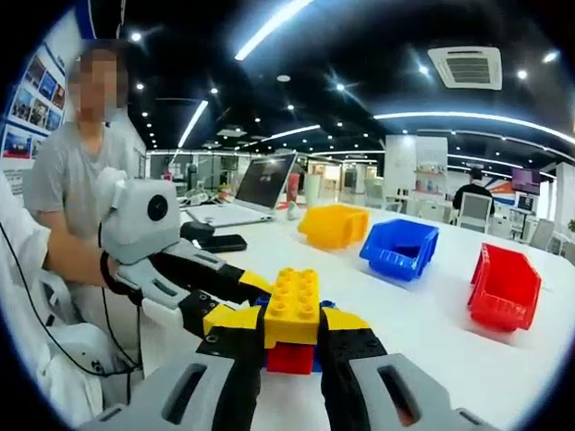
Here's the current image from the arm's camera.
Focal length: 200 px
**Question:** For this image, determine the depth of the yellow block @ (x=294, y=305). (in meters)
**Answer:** ~0.112 meters.

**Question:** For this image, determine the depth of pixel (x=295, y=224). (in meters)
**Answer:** ~0.651 meters.

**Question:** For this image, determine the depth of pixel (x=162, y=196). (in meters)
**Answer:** ~0.138 meters.

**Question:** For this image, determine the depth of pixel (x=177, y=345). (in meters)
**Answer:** ~0.136 meters.

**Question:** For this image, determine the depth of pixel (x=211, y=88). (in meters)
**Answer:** ~3.001 meters.

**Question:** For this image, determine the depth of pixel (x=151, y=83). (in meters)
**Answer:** ~2.347 meters.

